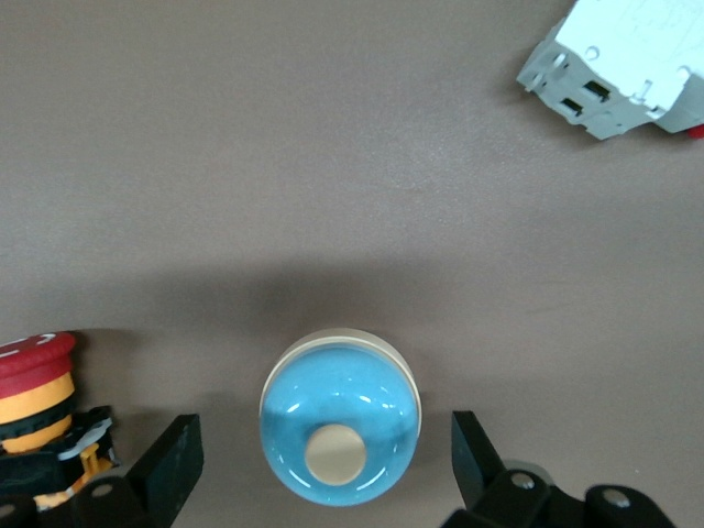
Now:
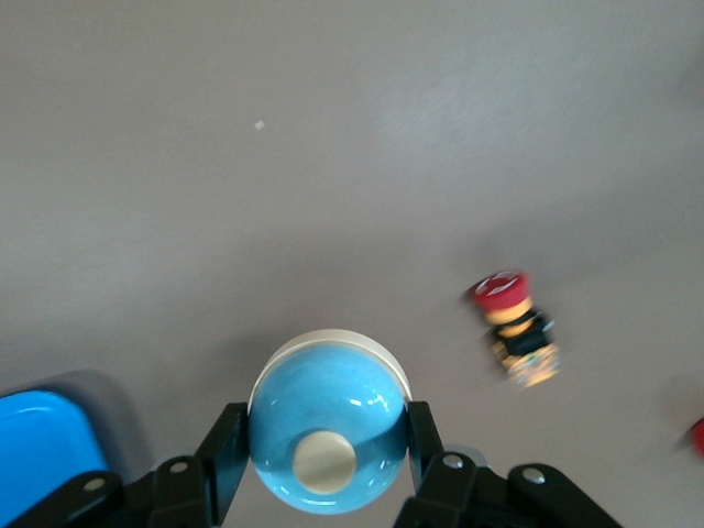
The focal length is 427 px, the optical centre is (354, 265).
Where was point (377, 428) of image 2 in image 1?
moved
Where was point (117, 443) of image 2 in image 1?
out of view
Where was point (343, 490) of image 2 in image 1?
moved
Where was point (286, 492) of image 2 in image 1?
moved
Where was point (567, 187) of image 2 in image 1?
[206, 216]
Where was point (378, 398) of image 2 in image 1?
moved
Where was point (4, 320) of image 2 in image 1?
out of view
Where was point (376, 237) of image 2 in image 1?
out of view
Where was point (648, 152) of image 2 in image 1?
[359, 193]
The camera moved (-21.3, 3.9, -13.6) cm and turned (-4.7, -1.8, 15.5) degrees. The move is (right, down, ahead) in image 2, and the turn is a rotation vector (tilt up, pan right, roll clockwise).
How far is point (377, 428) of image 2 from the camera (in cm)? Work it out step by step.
Same point in image 1: it moved, so can't triangulate
Estimated depth: about 13.7 cm
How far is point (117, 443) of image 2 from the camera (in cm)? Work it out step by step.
Same point in image 1: out of view, so can't triangulate
Estimated depth: about 34.2 cm
